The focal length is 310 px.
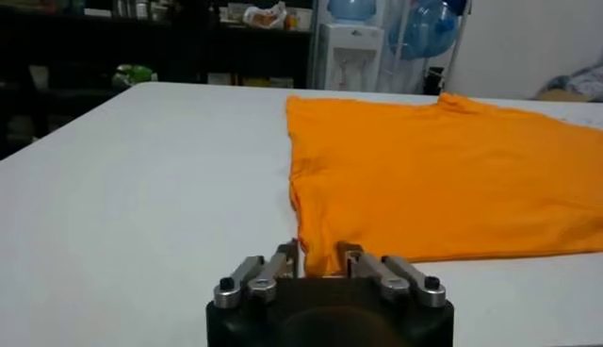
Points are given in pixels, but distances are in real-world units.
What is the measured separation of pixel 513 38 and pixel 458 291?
2477mm

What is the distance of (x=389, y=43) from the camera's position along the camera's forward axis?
1.820 metres

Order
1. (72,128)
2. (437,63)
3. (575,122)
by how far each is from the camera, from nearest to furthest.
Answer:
(72,128) → (575,122) → (437,63)

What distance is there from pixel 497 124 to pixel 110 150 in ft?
1.902

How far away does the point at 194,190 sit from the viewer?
306 millimetres

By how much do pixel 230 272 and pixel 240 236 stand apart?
39 mm

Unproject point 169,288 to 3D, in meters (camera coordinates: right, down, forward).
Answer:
(-0.088, 0.074, 0.203)

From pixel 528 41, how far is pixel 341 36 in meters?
1.443

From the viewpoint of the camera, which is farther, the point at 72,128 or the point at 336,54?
the point at 336,54

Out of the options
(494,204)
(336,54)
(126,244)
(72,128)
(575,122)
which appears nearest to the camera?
(126,244)

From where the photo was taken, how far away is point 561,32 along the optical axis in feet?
6.804

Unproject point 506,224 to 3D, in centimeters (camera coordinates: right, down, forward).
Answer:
(18.3, 4.5, 27.6)

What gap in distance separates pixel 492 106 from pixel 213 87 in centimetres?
55.6

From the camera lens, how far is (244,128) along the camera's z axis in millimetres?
453

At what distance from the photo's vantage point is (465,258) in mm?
243

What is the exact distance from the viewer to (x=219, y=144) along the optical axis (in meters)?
0.398

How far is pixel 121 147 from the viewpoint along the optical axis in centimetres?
37.4

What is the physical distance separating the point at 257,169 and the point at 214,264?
146 millimetres

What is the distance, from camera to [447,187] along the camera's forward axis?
1.076 feet

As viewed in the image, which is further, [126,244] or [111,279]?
[126,244]

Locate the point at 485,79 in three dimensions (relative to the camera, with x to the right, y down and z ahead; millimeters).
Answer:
(1297, -677, 2179)

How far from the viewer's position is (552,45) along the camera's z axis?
2110mm

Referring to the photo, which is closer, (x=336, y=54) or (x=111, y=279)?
(x=111, y=279)
